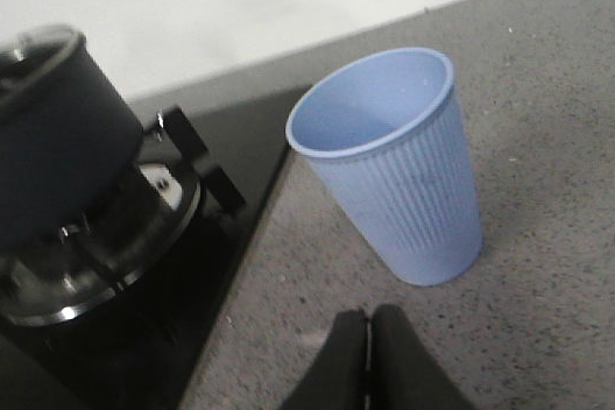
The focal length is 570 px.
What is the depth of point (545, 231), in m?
0.303
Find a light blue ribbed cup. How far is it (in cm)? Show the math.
Location: (357, 125)
Opposite edges: (361, 59), (404, 280)
Span in pixels = √((404 − 361)² + (280 − 59)²) = 225 px
Real span ≈ 11.8 cm
Distance = focal length × real span ÷ span in pixels = 570 × 11.8 ÷ 225 = 29.9 cm
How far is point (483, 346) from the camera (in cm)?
26.6
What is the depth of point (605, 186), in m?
0.311
